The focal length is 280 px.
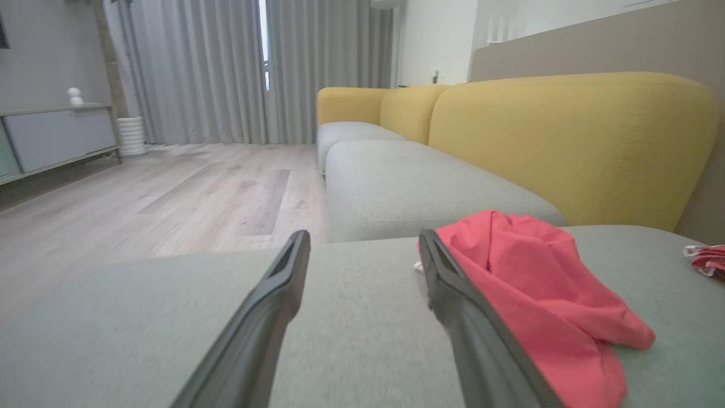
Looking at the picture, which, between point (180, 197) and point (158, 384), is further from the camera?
point (180, 197)

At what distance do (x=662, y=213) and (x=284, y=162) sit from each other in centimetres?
238.1

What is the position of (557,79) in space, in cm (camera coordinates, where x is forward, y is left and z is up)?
(83.6, -60.2, 43.0)

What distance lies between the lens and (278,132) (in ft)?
11.097

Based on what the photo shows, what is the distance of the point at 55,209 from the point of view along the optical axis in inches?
55.07

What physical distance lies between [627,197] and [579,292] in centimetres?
60.7

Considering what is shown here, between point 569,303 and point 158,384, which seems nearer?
point 158,384

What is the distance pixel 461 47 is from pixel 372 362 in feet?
6.880

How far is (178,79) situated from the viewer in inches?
117.27

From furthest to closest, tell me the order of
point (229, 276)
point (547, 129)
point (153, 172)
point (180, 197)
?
1. point (153, 172)
2. point (180, 197)
3. point (547, 129)
4. point (229, 276)

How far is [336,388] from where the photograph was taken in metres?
0.206

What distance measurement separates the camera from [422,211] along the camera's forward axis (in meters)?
0.659

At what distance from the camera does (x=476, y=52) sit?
1.667 metres

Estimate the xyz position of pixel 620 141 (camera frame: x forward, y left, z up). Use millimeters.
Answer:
(620, -596, 177)

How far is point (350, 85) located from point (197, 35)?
5.611ft

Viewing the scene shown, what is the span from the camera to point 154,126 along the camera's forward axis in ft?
10.090

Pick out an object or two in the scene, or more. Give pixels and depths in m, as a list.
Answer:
- garment (527, 272): 0.253 m

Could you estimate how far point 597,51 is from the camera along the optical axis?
94.4 cm
